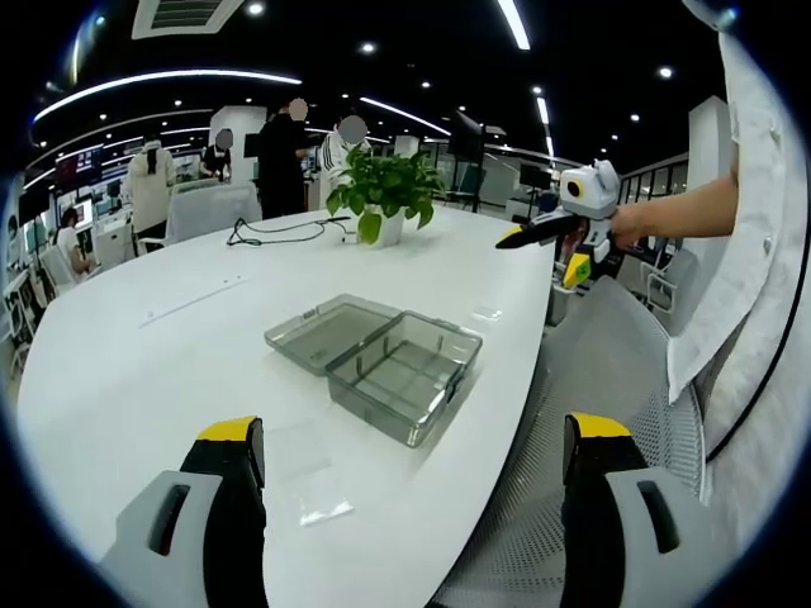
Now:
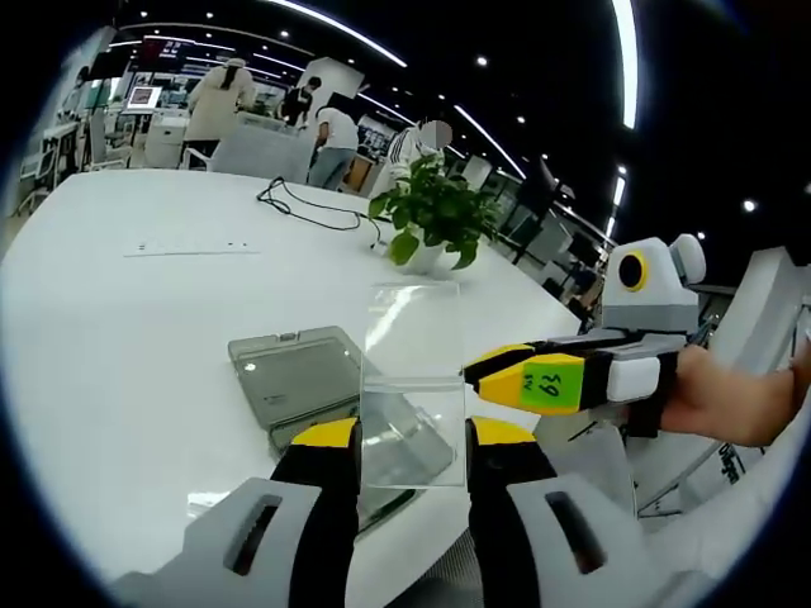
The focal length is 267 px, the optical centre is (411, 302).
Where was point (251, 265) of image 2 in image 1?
[251, 288]
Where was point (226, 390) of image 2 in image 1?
[275, 374]
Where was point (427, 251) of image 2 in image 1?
[391, 222]
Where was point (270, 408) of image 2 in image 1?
[319, 361]
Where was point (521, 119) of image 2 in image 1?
[426, 84]
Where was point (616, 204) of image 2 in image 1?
[546, 123]
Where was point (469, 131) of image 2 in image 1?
[383, 115]
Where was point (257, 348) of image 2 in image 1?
[289, 331]
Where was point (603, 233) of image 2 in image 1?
[546, 154]
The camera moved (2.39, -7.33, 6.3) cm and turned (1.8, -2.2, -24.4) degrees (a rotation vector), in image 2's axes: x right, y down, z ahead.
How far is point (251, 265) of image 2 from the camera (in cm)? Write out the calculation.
Match in image 1: (251, 288)
Lens distortion: too large to triangulate
Depth ≈ 41.7 cm
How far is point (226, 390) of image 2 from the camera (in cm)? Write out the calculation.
Match in image 1: (275, 374)
Lens distortion: too large to triangulate
Depth ≈ 22.5 cm
